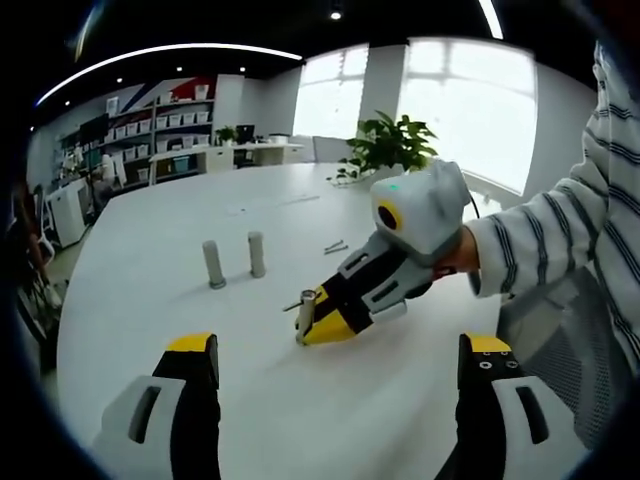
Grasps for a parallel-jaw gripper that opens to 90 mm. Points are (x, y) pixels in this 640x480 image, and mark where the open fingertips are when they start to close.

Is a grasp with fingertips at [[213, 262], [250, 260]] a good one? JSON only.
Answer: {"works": false, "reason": "finger_hits_object"}

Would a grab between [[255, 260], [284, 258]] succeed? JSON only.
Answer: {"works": false, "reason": "finger_hits_object"}

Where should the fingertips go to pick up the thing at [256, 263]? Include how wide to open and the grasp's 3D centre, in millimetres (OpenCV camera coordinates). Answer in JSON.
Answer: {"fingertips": [[242, 255], [270, 253]], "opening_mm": 41, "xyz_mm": [-110, 13, 284]}

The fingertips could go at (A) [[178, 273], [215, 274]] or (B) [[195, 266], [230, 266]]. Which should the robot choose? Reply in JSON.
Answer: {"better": "B", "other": "slips"}

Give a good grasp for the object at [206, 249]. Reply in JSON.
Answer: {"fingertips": [[199, 267], [227, 260]]}

